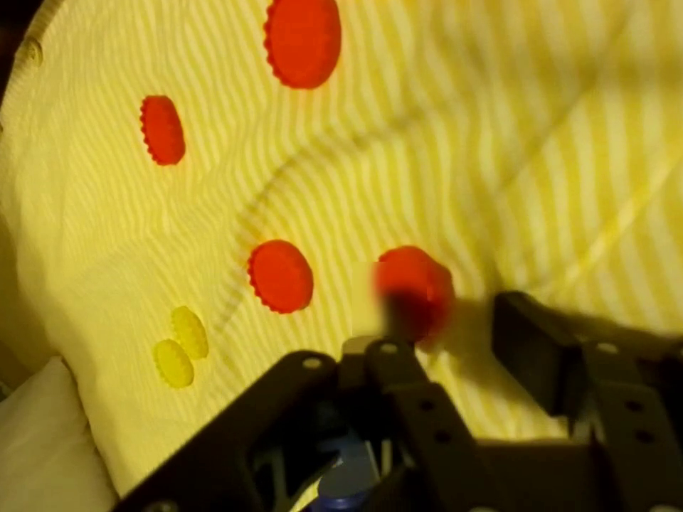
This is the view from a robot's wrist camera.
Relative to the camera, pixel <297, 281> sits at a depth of 8.4 inches.
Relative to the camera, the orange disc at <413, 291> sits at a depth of 6.8 inches.
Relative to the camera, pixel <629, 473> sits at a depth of 3.0 inches.
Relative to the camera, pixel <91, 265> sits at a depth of 14.2 inches.
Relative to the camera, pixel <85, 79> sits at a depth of 11.6 inches.
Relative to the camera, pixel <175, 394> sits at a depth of 13.0 inches.
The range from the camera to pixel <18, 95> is 15.0 inches.
